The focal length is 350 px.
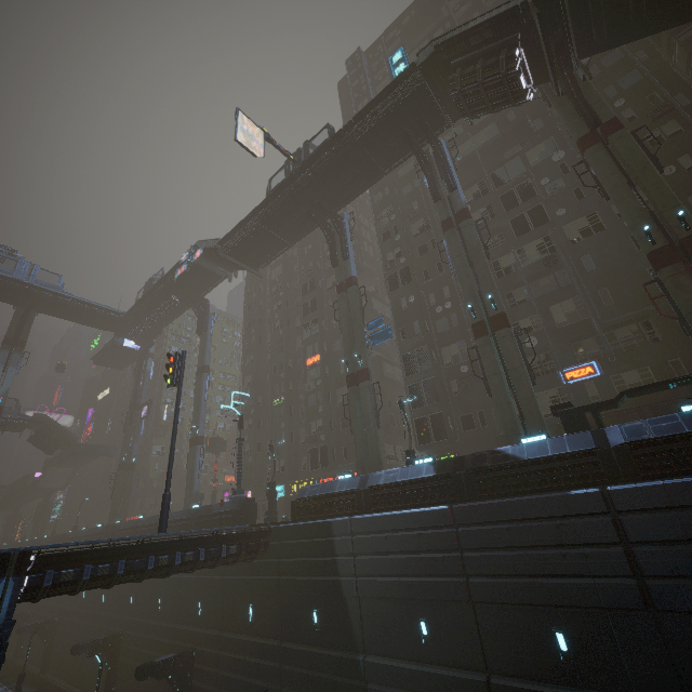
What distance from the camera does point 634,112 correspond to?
24797 mm

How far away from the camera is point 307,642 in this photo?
18703mm

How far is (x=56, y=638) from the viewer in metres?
39.2

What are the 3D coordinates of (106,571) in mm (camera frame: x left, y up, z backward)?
(10832, -10196, -15648)

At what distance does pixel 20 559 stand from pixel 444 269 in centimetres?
3355

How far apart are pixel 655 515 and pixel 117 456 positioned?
269 feet

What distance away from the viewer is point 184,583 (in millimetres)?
26875

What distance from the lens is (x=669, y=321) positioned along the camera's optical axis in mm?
21344

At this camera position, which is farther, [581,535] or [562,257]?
[562,257]

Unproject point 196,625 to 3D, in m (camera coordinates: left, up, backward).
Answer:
(10.78, -20.12, -24.91)

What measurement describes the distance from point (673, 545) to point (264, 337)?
148 ft

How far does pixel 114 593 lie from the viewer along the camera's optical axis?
3406 cm

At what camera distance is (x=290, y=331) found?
4538 centimetres

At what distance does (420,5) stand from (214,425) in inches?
3153

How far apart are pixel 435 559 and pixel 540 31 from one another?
2827cm

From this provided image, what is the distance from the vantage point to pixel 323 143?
2894 centimetres

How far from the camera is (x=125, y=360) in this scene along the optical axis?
62188mm

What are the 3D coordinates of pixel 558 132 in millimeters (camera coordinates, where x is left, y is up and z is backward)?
(-18192, 18284, -29625)

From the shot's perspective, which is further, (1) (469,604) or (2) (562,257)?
(2) (562,257)

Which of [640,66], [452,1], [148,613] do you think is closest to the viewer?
[640,66]

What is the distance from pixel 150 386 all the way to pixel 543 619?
7458 cm

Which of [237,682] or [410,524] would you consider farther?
[237,682]

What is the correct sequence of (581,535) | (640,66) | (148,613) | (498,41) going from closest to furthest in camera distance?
1. (581,535)
2. (498,41)
3. (640,66)
4. (148,613)
